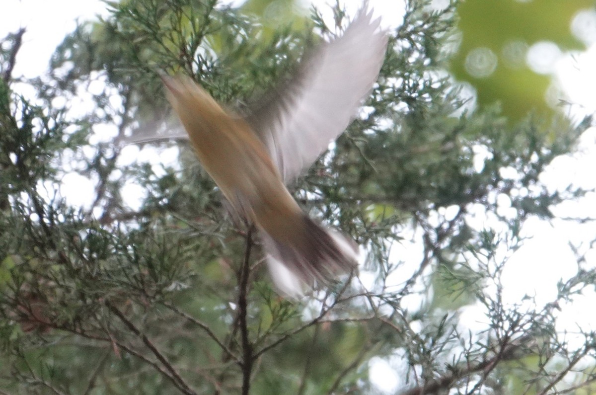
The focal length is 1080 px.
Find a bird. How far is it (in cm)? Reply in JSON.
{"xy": [287, 150], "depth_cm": 79.1}
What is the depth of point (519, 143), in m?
0.914
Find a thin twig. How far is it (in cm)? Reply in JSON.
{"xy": [205, 329], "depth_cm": 72.2}
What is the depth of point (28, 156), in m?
0.739
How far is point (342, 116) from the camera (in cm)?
75.3
